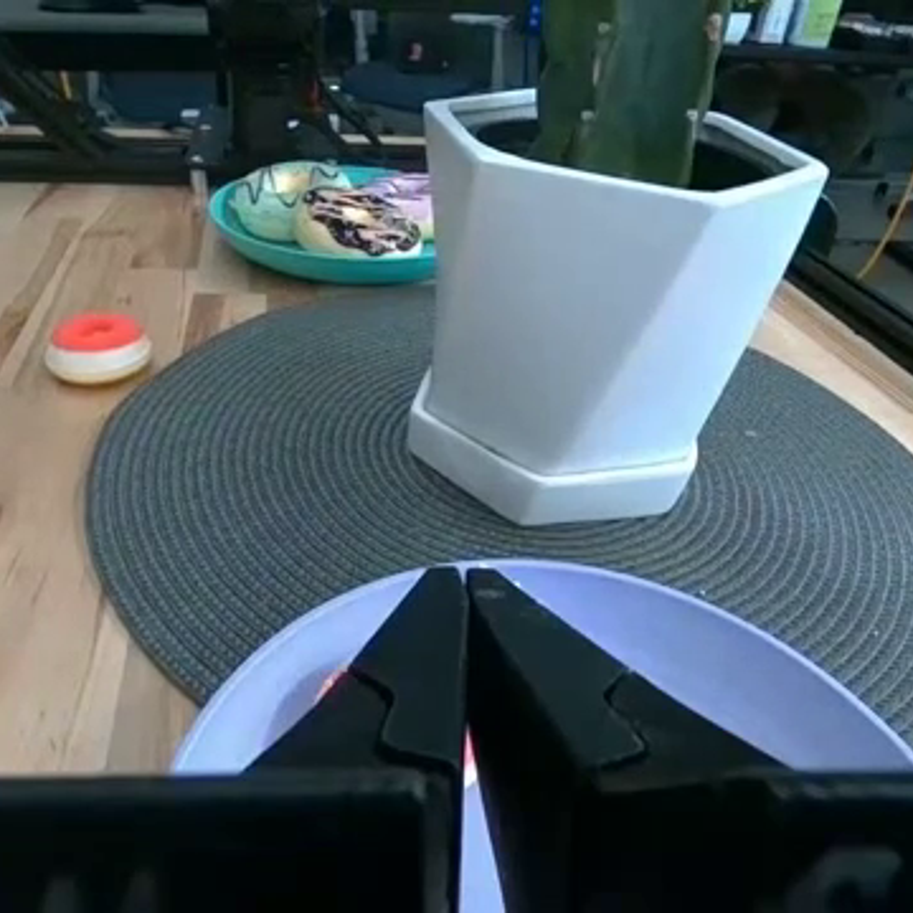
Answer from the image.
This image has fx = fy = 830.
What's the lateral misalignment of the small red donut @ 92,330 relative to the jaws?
left 6.2 in
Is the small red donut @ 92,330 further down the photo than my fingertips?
no
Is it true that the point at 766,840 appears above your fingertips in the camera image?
no
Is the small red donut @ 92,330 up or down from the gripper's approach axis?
down
